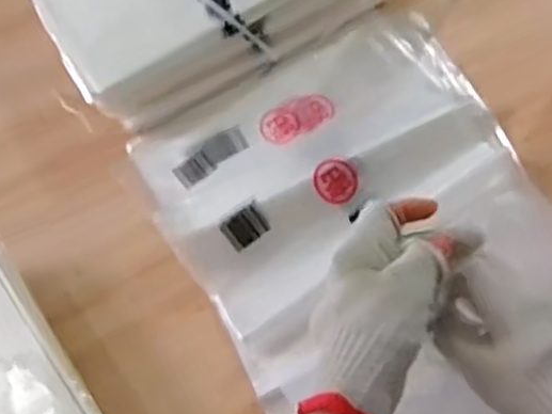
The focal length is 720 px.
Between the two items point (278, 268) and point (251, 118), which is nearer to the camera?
point (278, 268)

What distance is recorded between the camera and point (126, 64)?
2.304 ft

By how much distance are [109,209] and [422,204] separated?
36.7cm

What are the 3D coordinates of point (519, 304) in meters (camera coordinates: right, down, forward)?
(0.141, 0.056, 0.400)

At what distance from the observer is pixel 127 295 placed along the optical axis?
0.669m

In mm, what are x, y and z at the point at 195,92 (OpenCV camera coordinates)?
(-70, -105, 721)

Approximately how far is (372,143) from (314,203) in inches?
2.96

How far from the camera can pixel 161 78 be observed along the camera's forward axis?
71.0 cm

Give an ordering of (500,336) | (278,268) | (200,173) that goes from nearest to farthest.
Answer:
(500,336)
(278,268)
(200,173)

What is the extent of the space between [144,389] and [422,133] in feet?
1.070

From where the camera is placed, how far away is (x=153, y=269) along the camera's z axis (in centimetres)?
68.0

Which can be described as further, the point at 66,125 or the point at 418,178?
the point at 66,125

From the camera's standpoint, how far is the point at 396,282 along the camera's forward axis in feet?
1.235

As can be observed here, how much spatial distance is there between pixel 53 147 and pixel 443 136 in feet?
1.211

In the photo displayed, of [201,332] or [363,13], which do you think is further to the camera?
[363,13]

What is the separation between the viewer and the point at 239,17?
2.309 feet

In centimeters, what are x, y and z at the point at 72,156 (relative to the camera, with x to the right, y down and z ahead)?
(-18.7, -4.4, 74.2)

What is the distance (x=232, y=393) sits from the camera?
60.2 centimetres

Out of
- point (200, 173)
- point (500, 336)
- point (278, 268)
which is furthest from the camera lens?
point (200, 173)

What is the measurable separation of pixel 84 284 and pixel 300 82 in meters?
0.274

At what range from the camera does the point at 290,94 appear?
723 millimetres

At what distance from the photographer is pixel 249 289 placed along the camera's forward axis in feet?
2.049

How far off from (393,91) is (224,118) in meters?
0.163
